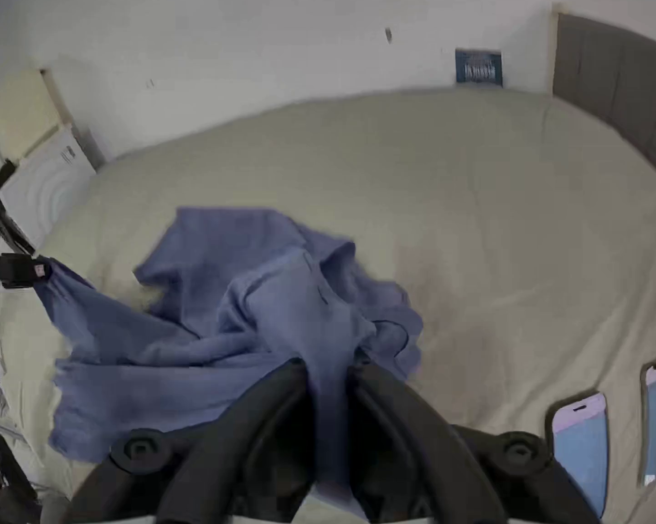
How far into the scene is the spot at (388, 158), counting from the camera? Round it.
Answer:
around 42cm
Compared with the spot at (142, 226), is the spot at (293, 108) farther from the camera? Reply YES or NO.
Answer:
YES
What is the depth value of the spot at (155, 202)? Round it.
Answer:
around 52cm
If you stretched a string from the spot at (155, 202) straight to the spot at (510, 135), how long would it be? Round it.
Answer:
around 80cm
